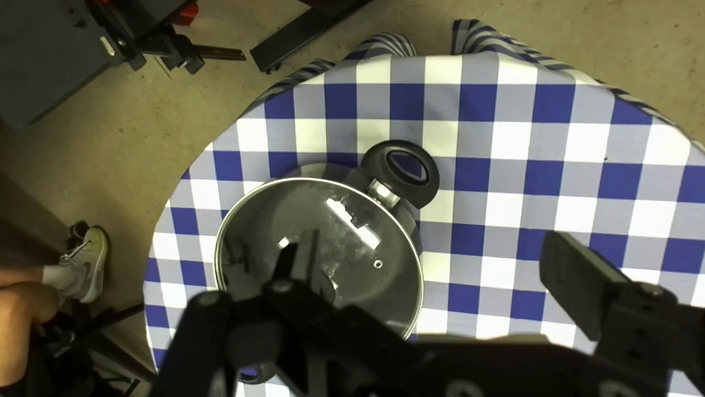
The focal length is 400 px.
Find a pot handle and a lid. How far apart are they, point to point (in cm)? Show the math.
Pot handle: at (412, 189), depth ≈ 40.7 cm
Lid: at (368, 257), depth ≈ 56.0 cm
Offset across the image ≈ 9.8 cm
Depth offset = 56.0 − 40.7 = 15.3 cm
Distance = √(offset across the image² + depth offset²) = √(9.8² + 15.3²) = 18.2 cm
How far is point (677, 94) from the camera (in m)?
1.037
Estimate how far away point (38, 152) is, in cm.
155.4
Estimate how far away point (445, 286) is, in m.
0.550
